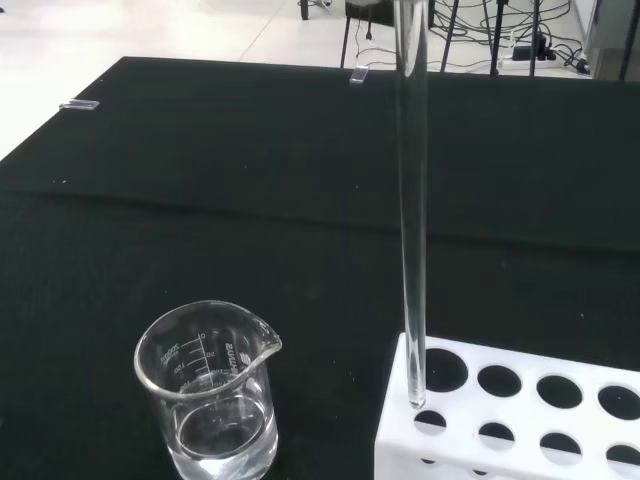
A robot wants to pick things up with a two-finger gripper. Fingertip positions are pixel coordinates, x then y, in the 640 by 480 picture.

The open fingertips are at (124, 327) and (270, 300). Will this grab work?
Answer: No

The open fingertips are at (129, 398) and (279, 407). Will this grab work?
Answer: Yes

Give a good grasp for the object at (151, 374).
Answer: [[132, 402], [292, 354]]

